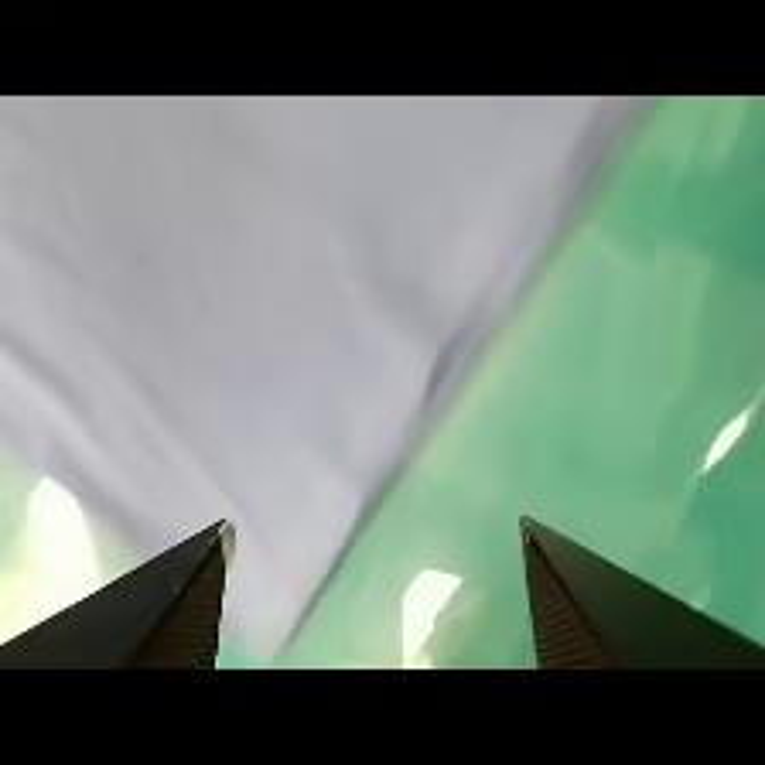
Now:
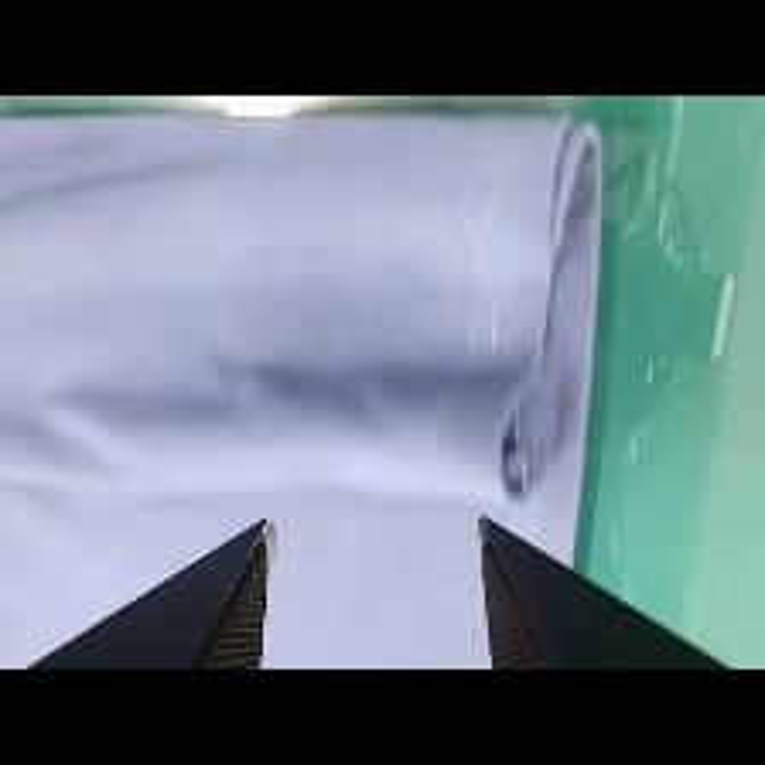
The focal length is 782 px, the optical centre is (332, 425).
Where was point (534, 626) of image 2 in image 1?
on the gripper
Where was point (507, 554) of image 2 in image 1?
on the gripper
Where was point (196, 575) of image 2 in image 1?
on the gripper
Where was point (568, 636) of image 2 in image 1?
on the gripper
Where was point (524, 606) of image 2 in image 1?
on the gripper
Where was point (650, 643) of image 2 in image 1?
on the gripper
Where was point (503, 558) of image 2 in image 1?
on the gripper
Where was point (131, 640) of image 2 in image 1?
on the gripper
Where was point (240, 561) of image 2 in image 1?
on the gripper
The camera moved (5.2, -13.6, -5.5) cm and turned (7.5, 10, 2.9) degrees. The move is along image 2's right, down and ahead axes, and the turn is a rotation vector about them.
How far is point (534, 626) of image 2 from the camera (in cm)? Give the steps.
In image 1: it moves with the camera, so can't triangulate
Depth ~ 13.7 cm
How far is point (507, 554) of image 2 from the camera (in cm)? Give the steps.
In image 1: it moves with the camera, so can't triangulate
Depth ~ 15.3 cm
